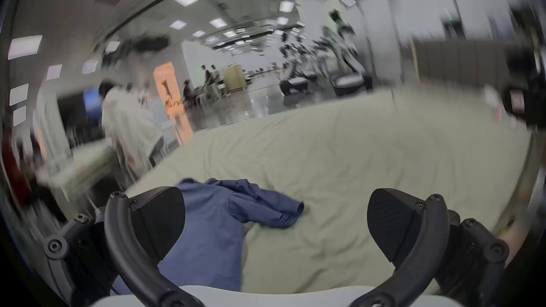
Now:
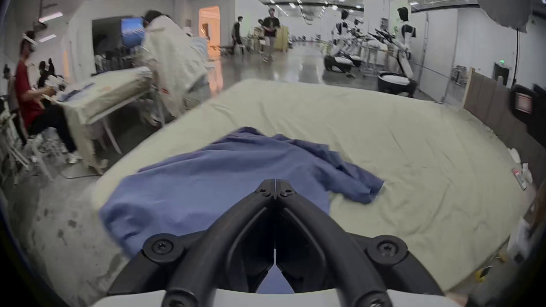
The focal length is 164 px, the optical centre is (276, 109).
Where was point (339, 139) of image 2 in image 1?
[266, 169]
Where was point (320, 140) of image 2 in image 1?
[249, 174]
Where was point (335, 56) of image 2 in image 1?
[289, 79]
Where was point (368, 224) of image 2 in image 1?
[285, 248]
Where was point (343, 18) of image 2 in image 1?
[284, 41]
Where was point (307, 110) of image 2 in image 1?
[244, 147]
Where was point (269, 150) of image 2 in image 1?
[199, 195]
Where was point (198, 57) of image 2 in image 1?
[151, 123]
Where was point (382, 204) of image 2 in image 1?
[304, 225]
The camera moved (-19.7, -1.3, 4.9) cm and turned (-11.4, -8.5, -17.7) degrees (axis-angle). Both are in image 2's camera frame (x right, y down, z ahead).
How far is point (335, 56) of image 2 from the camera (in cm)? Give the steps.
Same point in image 1: (289, 79)
Lens distortion: small
Corrected for the turn = (289, 79) rotated by (11.4, 8.5, 17.7) degrees = (330, 53)
Parallax in x = 330 − 335 = -5 px, too small to triangulate
Depth by eye ≈ 381.7 cm
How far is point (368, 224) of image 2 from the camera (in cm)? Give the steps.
Same point in image 1: (285, 248)
Lens distortion: too large to triangulate
Depth by eye ≈ 23.6 cm
